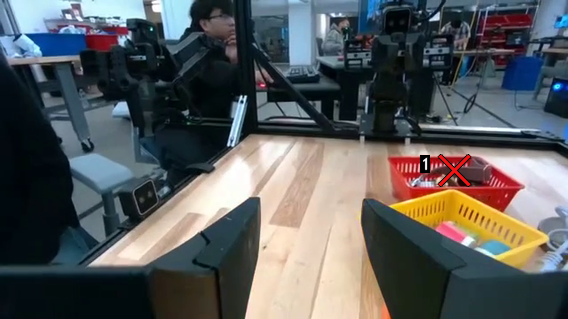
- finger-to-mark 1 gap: 0.423 m.
